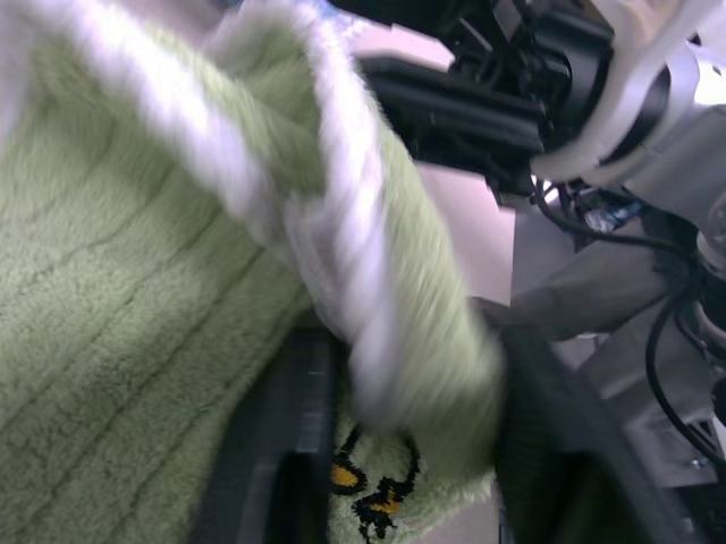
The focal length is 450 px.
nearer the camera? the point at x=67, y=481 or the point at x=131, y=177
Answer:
point at x=67, y=481
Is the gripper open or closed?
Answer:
It is partly open.
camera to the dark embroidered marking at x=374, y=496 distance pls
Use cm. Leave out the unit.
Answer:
7.5
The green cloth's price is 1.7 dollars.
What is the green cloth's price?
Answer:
The green cloth's price is 1.7 dollars.
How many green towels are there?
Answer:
There is one green towel.
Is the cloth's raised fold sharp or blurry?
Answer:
Blurry
